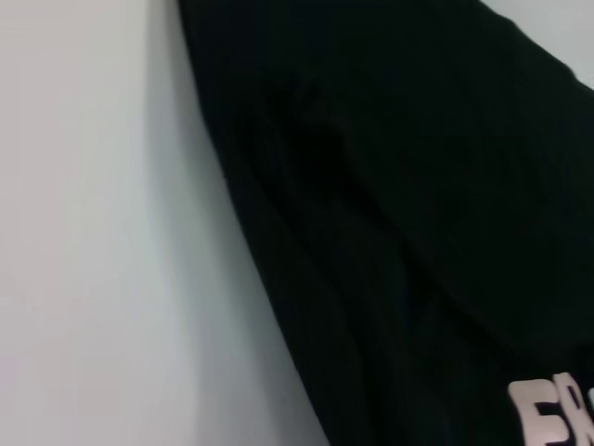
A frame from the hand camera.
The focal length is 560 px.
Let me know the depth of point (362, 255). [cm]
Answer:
Approximately 26.3 centimetres.
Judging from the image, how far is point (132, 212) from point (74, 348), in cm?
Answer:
Around 5.4 centimetres, point to point.
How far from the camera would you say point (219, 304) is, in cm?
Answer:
Close to 21.6 centimetres.
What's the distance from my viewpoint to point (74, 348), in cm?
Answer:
About 17.8 centimetres.
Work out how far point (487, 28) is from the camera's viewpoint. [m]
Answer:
About 0.480 metres.
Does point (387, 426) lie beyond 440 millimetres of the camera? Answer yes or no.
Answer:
no
